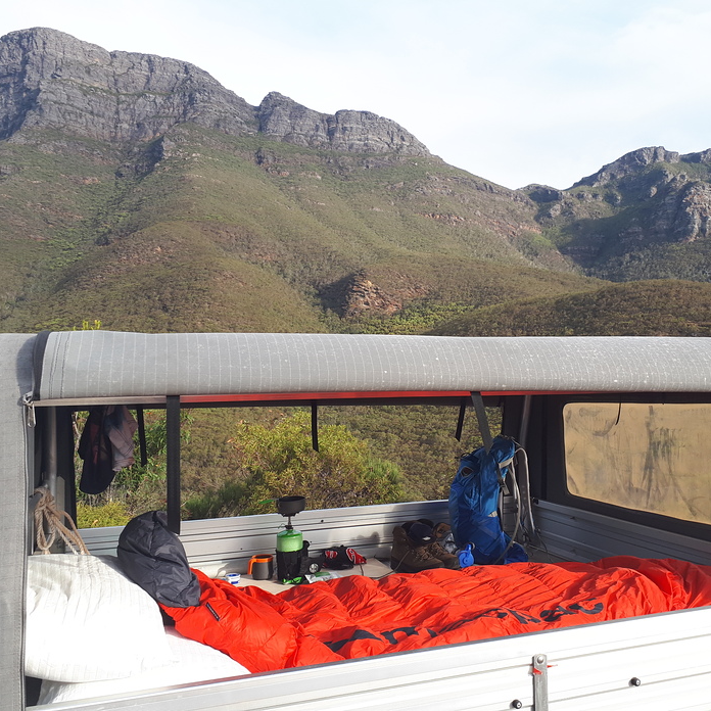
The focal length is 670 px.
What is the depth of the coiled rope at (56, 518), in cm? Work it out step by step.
Opposite edges: (41, 486), (76, 554)
Real size ≈ 28.2 cm
Size in the image = √((76 − 41)² + (554 − 486)²) = 76 px
Depth = focal length × real size / size in the image = 670 × 28.2 / 76 = 248.6 cm
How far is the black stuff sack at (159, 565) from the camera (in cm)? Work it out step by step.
Opposite edges: (132, 518), (184, 608)
Real size ≈ 35.8 cm
Size in the image = √((184 − 132)² + (608 − 518)²) = 104 px
Depth = focal length × real size / size in the image = 670 × 35.8 / 104 = 230.6 cm
